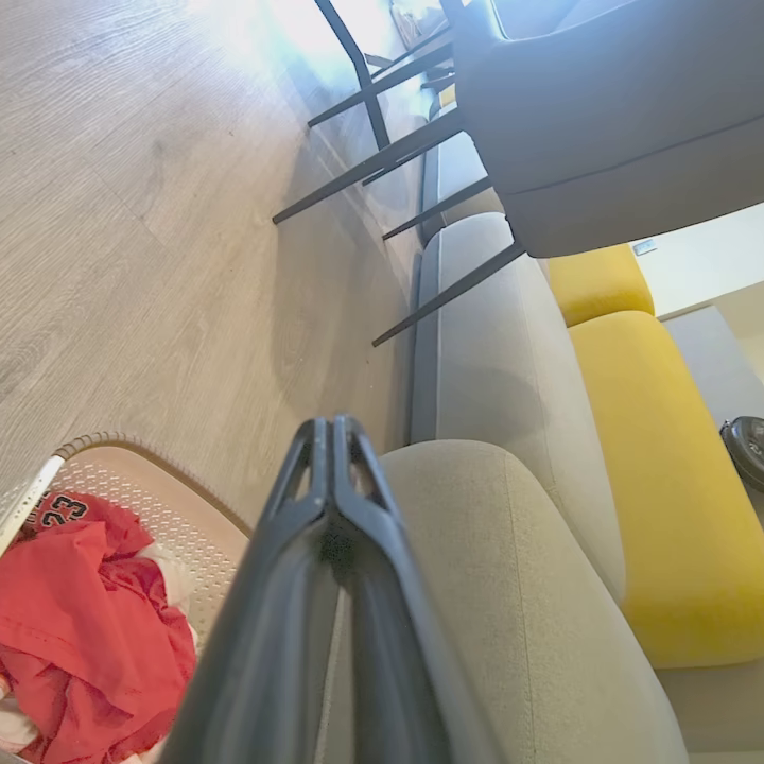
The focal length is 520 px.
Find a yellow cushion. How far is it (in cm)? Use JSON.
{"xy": [707, 595], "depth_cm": 131.3}
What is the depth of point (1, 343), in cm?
52.4
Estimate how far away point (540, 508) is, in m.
0.679
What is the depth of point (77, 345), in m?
0.596
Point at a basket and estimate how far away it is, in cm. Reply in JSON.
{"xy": [107, 468], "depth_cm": 45.0}
